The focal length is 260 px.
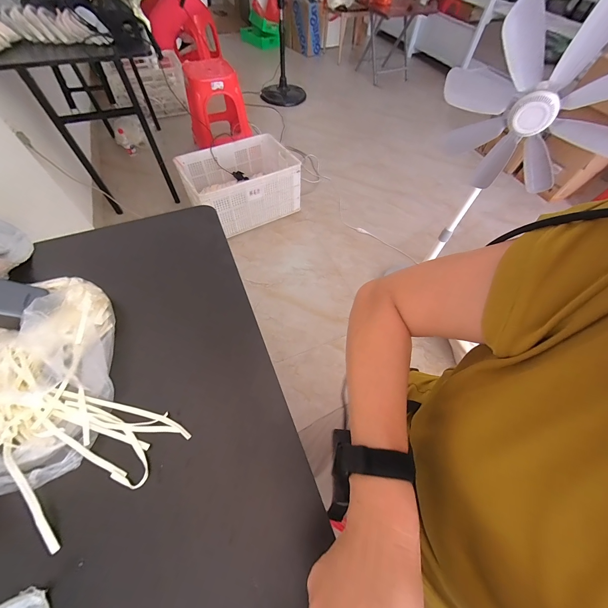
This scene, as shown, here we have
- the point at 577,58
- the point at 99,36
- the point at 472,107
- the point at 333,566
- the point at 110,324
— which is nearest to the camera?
the point at 333,566

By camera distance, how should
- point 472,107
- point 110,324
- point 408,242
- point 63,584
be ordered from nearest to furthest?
1. point 63,584
2. point 110,324
3. point 472,107
4. point 408,242

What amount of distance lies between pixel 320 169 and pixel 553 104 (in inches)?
62.32

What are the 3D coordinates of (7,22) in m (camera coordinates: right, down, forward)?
(-1.175, -1.114, 1.036)

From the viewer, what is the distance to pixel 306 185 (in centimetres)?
181.6

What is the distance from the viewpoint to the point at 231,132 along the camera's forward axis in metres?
2.257

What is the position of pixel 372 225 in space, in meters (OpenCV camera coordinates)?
(0.443, -0.502, 1.679)

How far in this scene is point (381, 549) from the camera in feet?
0.634

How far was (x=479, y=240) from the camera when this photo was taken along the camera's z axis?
62.73 inches

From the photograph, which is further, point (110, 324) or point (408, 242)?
point (408, 242)

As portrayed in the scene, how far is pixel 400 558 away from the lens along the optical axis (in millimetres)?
192

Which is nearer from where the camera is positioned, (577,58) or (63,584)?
(63,584)

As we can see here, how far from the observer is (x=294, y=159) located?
5.144 ft

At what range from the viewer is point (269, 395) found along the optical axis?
1.321 ft

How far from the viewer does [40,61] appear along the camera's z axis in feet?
3.555

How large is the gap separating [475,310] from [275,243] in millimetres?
1435

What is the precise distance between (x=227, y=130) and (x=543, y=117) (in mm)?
2330

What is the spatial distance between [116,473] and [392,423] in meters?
0.330

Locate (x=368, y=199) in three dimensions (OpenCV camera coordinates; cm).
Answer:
(44.0, -71.5, 179.5)

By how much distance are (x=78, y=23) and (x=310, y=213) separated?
49.81 inches

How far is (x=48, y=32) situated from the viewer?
3.465ft

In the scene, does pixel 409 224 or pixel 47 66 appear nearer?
pixel 47 66

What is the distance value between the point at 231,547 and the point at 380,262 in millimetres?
1405
